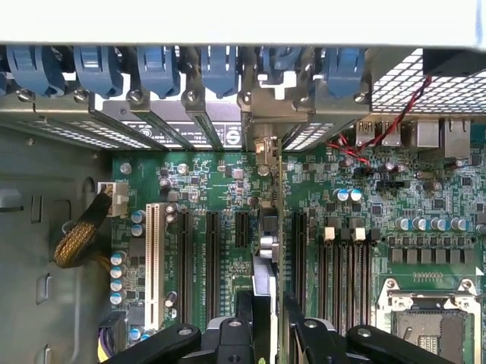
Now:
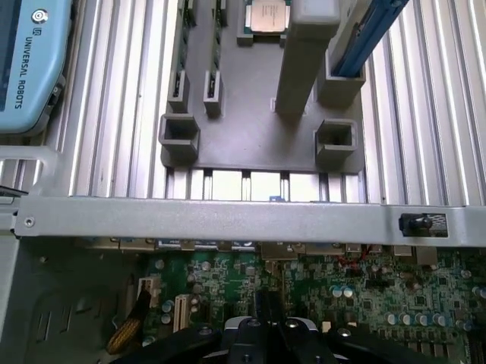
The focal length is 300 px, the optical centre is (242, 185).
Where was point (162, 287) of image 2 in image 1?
[130, 195]
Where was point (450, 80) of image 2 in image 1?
out of view
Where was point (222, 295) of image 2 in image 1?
[203, 202]
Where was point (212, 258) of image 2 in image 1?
[190, 159]
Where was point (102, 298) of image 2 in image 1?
[41, 199]
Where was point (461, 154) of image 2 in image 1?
out of view
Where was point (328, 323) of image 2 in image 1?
[331, 229]
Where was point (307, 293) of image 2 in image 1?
[306, 198]
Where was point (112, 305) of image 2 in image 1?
[60, 211]
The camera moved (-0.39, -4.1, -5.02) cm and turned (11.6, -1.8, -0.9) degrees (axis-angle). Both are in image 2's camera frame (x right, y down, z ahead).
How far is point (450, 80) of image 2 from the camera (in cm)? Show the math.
Same point in image 1: out of view, so can't triangulate
Estimated depth ~ 32.9 cm
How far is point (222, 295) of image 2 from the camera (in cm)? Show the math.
Same point in image 1: (203, 202)
Lens distortion: small
Corrected for the turn = (203, 202) rotated by (-11.6, 1.8, 0.9) degrees = (211, 264)
Parallax in y = 264 - 295 = -31 px
Pixels from centre = 264 - 185 = 79 px
Depth = (focal length * move down - pixels from centre * move ahead) / parallax = (300 * (-4.1) - 79 * (-5.02)) / (-31) = (-1230 - (-396.58)) / (-31) = -833.42 / (-31) = 26.9 cm
